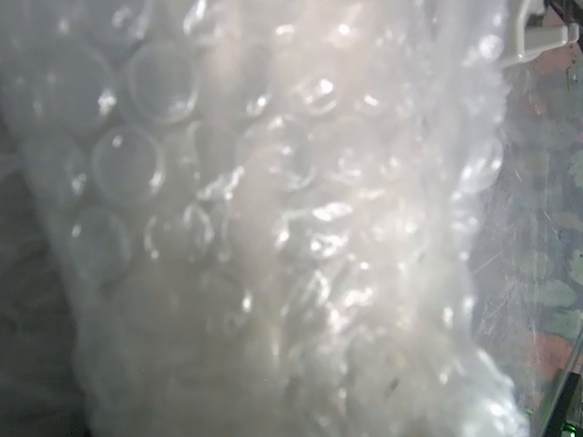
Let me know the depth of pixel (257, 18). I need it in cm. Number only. 5.1
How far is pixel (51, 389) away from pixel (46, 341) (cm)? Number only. 1.0
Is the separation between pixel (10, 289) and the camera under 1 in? no
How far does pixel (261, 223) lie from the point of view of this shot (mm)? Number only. 57
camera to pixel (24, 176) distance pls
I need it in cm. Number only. 7.8
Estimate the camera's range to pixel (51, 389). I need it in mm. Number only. 86
